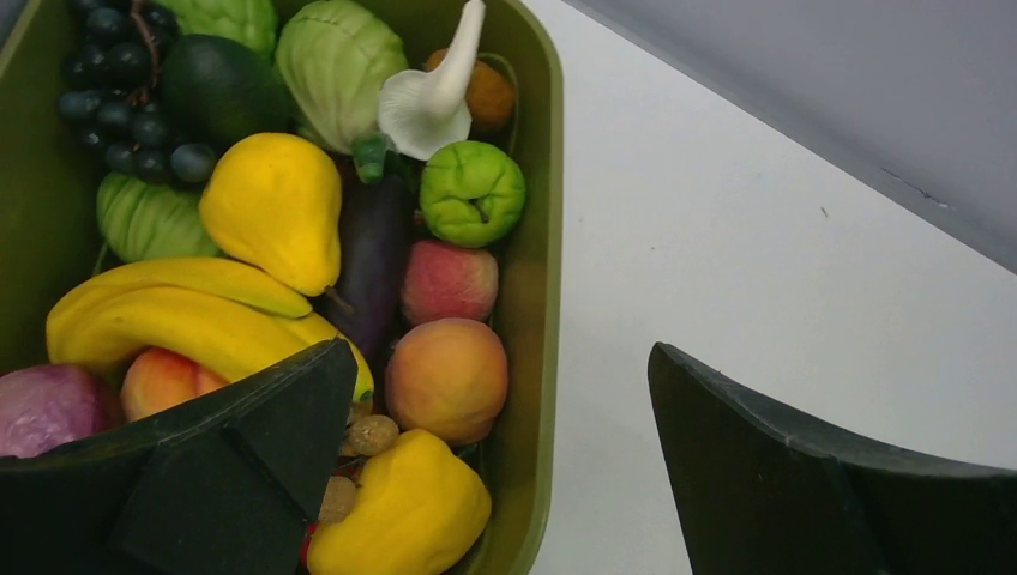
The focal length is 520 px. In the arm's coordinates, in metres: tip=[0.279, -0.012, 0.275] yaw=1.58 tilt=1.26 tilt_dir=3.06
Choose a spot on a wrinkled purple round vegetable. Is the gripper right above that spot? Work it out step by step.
Wrinkled purple round vegetable: at (54, 400)
Where the gripper would land: (444, 414)
Offset right in the image ≈ -0.168 m
Offset up in the image ≈ -0.004 m
Image right, in the arm's axes = (cos(yaw), sin(yaw)) = (cos(1.58), sin(1.58)) = (-0.009, 1.000)
Image up, in the arm's axes = (-sin(yaw), cos(yaw)) = (-1.000, -0.009)
Move = offset right × image right + offset up × image up = -0.168 × (-0.009, 1.000) + (-0.004) × (-1.000, -0.009) = (0.006, -0.168) m
Goal = tip + move = (0.279, -0.012) + (0.006, -0.168) = (0.285, -0.180) m
Distance to move = √(0.006² + (-0.168)²) = 0.168 m
Lined up (within 0.02 m)? 0.168 ≥ 0.02, so no
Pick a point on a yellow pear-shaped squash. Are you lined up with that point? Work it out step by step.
Yellow pear-shaped squash: at (270, 206)
Where the gripper would land: (444, 414)
Offset right in the image ≈ -0.096 m
Offset up in the image ≈ 0.094 m
Image right, in the arm's axes = (cos(yaw), sin(yaw)) = (cos(1.58), sin(1.58)) = (-0.009, 1.000)
Image up, in the arm's axes = (-sin(yaw), cos(yaw)) = (-1.000, -0.009)
Move = offset right × image right + offset up × image up = -0.096 × (-0.009, 1.000) + 0.094 × (-1.000, -0.009) = (-0.093, -0.097) m
Goal = tip + move = (0.279, -0.012) + (-0.093, -0.097) = (0.186, -0.109) m
Distance to move = √((-0.093)² + (-0.097)²) = 0.134 m
Lined up (within 0.02 m)? 0.134 ≥ 0.02, so no
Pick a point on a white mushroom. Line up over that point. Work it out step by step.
White mushroom: at (425, 120)
Where the gripper would land: (444, 414)
Offset right in the image ≈ -0.022 m
Offset up in the image ≈ 0.178 m
Image right, in the arm's axes = (cos(yaw), sin(yaw)) = (cos(1.58), sin(1.58)) = (-0.009, 1.000)
Image up, in the arm's axes = (-sin(yaw), cos(yaw)) = (-1.000, -0.009)
Move = offset right × image right + offset up × image up = -0.022 × (-0.009, 1.000) + 0.178 × (-1.000, -0.009) = (-0.178, -0.024) m
Goal = tip + move = (0.279, -0.012) + (-0.178, -0.024) = (0.101, -0.036) m
Distance to move = √((-0.178)² + (-0.024)²) = 0.180 m
Lined up before the move (within 0.02 m)? 0.180 ≥ 0.02, so no
